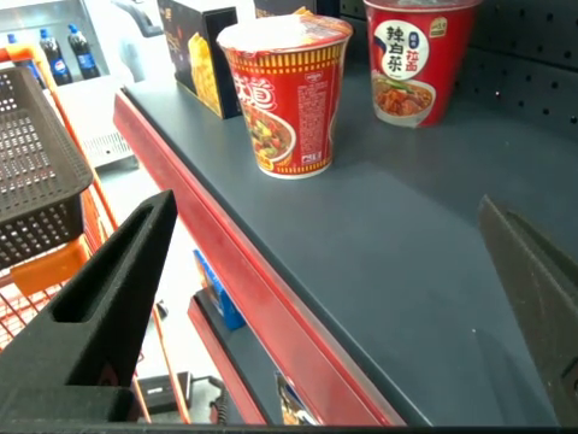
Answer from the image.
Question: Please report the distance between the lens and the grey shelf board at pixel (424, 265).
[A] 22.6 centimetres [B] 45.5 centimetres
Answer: [A] 22.6 centimetres

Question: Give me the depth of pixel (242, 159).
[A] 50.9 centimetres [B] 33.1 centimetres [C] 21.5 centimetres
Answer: [B] 33.1 centimetres

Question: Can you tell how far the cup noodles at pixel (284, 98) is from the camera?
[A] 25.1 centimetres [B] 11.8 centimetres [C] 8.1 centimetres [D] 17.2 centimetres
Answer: [A] 25.1 centimetres

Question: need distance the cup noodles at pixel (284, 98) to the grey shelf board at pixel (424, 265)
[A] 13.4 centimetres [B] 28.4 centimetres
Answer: [A] 13.4 centimetres

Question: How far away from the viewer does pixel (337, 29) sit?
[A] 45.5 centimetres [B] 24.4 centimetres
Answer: [B] 24.4 centimetres

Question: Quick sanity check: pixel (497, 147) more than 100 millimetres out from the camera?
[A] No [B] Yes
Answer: [B] Yes

